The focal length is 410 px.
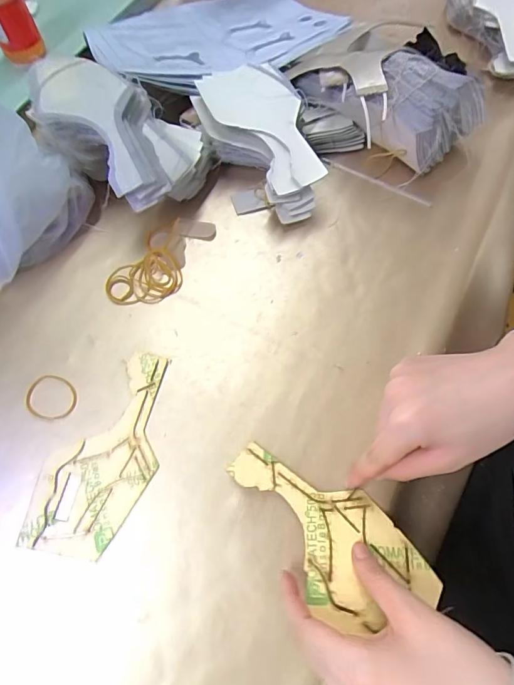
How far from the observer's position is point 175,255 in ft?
1.333

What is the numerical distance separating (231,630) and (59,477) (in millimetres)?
172

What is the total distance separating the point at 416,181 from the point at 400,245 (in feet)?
0.265

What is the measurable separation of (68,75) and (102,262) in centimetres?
17.4

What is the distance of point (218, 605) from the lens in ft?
0.947

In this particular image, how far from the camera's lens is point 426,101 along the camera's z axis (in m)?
0.383

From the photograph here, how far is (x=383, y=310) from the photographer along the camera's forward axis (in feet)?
1.238

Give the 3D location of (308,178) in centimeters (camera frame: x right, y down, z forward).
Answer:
(5.0, -15.8, 39.4)

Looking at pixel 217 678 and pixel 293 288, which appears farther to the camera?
pixel 293 288

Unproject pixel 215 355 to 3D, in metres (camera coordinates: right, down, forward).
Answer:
(-0.037, 0.011, 0.362)

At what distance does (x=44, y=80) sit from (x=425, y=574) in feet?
1.711

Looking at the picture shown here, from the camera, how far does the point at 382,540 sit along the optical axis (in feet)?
0.970

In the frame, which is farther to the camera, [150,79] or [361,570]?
[150,79]

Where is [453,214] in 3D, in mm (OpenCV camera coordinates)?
(203, -132, 423)

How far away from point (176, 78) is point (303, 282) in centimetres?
26.4

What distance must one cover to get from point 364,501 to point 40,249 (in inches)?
14.83

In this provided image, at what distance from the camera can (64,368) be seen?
367mm

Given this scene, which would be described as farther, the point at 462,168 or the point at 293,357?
the point at 462,168

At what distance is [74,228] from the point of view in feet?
1.363

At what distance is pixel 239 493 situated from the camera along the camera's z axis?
321 mm

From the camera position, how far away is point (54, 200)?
1.269ft

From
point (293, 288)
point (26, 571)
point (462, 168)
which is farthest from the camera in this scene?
point (462, 168)

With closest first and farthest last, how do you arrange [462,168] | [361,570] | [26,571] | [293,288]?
[361,570]
[26,571]
[293,288]
[462,168]
